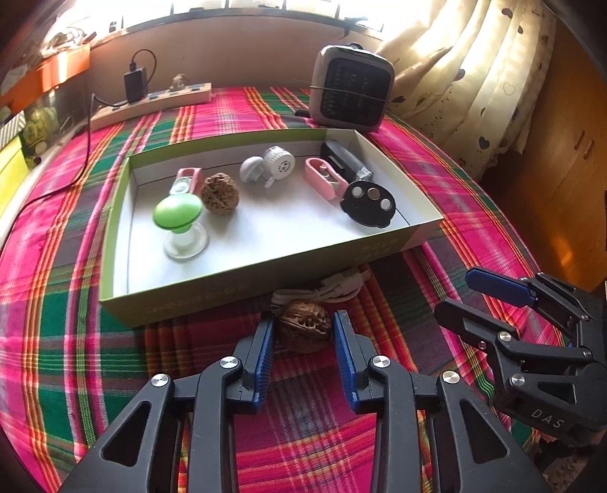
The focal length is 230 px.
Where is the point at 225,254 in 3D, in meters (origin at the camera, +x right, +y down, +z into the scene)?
(-0.053, -0.003, 0.152)

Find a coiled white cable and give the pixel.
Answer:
(334, 290)

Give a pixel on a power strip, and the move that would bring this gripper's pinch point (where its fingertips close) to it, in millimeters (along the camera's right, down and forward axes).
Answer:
[152,104], offset (-273, -312, 158)

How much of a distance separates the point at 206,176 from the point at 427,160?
33.2cm

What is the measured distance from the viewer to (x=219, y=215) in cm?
17.1

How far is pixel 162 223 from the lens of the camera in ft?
0.39

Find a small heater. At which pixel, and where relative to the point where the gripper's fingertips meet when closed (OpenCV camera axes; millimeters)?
(353, 89), offset (70, -271, 130)

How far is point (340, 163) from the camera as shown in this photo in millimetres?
208

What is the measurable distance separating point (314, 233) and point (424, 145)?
0.37 m

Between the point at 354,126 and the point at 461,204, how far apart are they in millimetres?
192

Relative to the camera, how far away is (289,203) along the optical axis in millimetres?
192

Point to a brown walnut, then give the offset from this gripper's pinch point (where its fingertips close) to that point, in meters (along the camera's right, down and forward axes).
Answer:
(304, 330), offset (0.001, -0.001, -0.024)

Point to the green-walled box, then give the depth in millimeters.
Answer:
(266, 277), 123 millimeters

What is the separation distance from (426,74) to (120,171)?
2.490 feet

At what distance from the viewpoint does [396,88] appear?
0.45 metres

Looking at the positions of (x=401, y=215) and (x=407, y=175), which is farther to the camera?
(x=407, y=175)

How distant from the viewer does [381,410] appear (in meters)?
0.06

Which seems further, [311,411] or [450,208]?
[450,208]

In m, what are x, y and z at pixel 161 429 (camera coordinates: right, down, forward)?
(-0.041, 0.049, 0.044)

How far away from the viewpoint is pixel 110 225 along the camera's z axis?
0.356ft

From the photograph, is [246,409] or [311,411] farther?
[311,411]

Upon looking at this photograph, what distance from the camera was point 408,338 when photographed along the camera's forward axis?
14.0 cm
